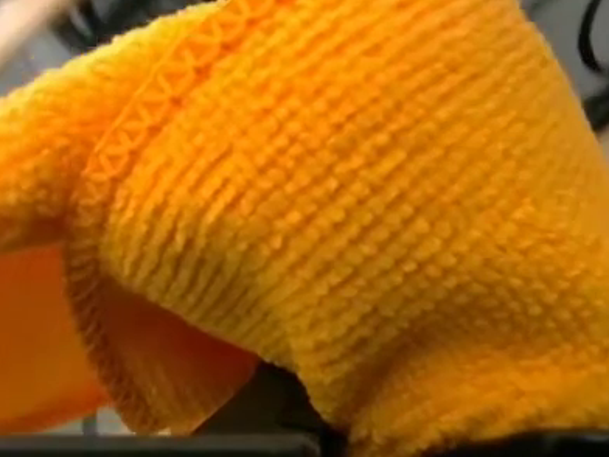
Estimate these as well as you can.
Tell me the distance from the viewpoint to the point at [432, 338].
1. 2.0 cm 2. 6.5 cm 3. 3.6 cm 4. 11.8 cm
2
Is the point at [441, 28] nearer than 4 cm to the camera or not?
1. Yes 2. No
2
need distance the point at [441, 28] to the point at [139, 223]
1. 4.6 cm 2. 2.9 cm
1
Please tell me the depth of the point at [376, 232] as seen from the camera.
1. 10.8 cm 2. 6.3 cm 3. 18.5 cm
2
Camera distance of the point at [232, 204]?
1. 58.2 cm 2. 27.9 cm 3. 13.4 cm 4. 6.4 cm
4
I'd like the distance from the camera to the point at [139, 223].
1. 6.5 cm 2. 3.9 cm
1
